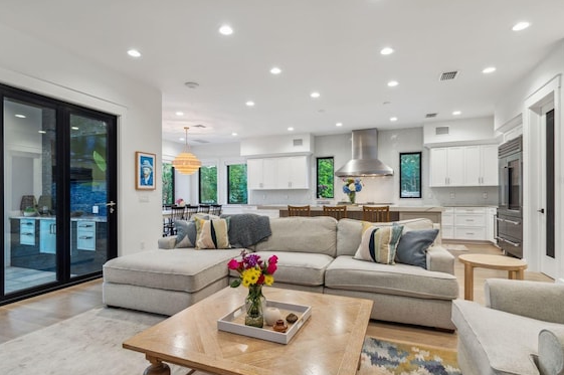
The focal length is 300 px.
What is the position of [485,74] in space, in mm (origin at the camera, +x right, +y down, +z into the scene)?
(2935, -1636, 4479)

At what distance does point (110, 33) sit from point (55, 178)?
1864 mm

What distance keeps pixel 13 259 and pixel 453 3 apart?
5.15 meters

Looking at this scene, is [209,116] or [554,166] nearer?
[554,166]

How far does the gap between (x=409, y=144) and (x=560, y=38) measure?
453 cm

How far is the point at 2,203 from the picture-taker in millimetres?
3056

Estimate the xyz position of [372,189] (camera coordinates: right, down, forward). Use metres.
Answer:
(2.42, 0.05, 8.27)

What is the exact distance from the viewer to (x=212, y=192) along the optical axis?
397 inches

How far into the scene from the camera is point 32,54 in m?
3.23

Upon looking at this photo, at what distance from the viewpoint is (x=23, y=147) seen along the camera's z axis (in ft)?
11.0

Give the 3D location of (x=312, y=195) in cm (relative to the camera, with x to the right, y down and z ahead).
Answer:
(86, 23, 887)

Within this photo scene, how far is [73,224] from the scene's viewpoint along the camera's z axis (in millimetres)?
3877

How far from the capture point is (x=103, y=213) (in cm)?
423

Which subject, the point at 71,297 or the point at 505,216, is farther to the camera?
the point at 505,216

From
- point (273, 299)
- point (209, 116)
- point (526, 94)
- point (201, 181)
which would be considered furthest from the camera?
point (201, 181)

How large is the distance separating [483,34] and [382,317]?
3126 mm

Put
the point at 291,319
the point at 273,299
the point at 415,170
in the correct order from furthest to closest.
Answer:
the point at 415,170 > the point at 273,299 > the point at 291,319

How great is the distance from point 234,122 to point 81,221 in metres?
4.02

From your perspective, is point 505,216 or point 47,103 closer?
point 47,103

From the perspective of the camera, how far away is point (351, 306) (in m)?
2.06

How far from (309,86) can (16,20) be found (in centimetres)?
368

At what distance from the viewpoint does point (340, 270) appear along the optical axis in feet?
9.35

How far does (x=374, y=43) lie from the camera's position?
348 centimetres
